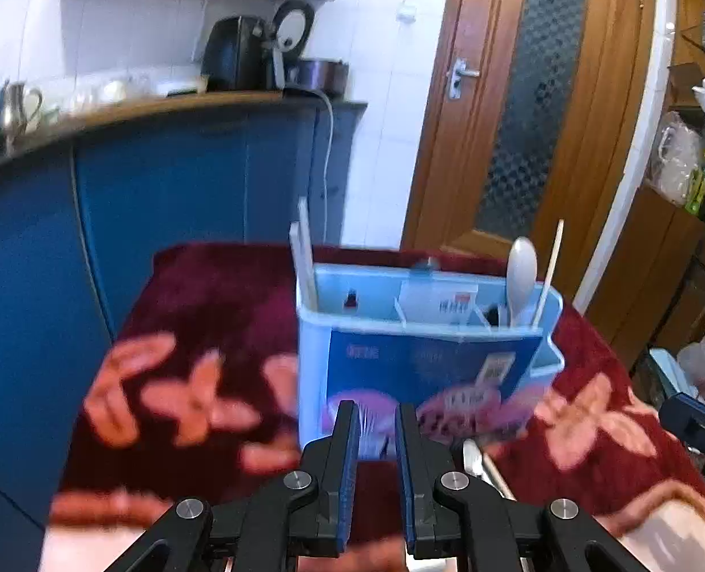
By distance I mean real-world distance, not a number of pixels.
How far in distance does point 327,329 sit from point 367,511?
0.123 meters

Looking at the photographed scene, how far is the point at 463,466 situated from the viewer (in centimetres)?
22.0

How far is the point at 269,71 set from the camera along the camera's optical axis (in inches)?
38.12

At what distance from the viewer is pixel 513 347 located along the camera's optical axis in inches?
7.16

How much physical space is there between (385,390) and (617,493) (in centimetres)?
22.8

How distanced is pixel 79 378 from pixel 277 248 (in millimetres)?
448

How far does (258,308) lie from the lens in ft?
1.204

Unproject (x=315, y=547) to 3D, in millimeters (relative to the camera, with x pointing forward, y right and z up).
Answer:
(60, -9, -55)

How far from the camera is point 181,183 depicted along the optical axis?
0.646 metres

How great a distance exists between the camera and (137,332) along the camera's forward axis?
12.04 inches

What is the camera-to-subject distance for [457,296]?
24.5 centimetres

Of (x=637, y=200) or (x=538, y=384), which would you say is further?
(x=637, y=200)

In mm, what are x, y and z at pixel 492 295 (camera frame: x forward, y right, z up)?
(248, 104, -6)

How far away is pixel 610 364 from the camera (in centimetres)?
34.1

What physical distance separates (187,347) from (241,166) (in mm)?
642

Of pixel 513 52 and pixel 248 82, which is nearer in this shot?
pixel 248 82

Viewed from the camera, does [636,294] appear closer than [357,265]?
No
